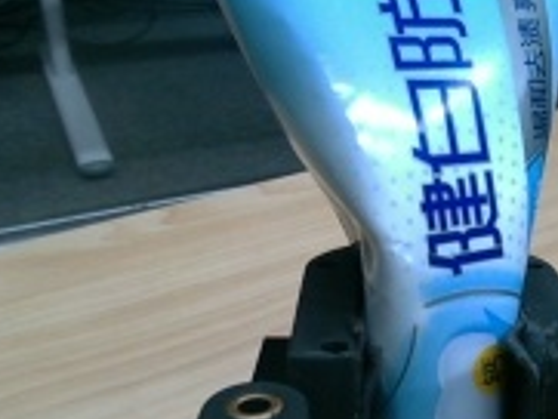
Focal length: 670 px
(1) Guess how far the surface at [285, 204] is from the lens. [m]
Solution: 0.47 m
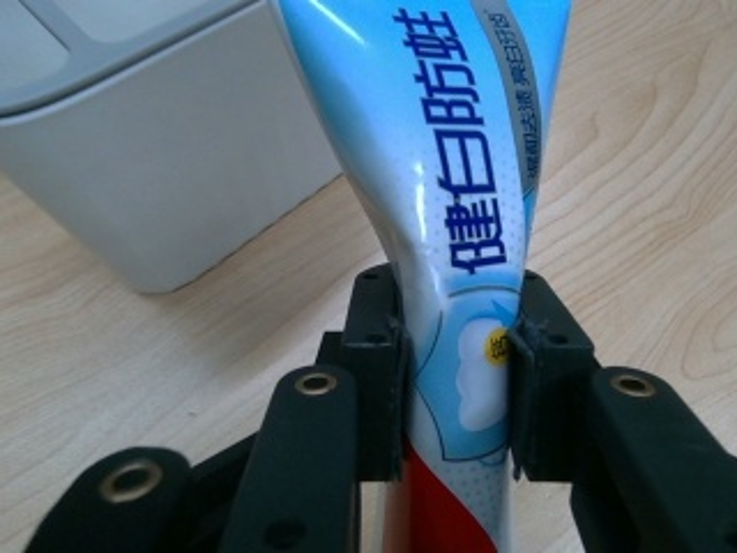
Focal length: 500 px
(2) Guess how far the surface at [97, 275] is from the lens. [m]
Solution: 0.23 m
